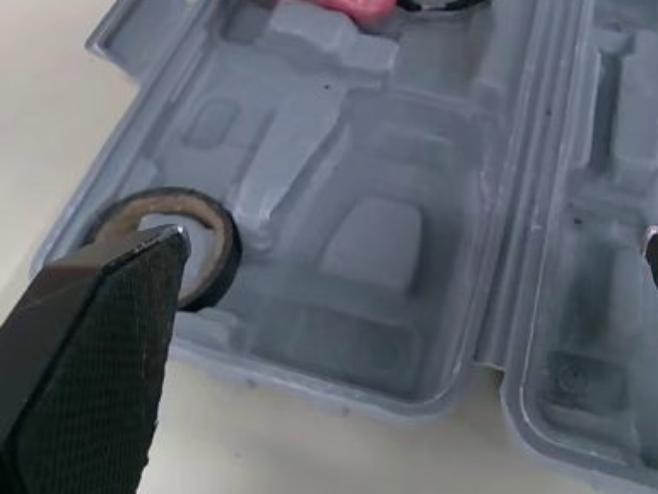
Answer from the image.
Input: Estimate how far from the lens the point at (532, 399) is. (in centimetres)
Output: 16.3 centimetres
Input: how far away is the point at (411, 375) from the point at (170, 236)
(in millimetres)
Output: 99 millimetres
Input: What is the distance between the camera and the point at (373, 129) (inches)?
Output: 8.8 inches
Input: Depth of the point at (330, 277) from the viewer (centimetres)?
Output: 19.5 centimetres
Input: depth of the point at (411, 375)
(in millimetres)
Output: 178 millimetres
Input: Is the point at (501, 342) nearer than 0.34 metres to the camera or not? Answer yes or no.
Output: yes
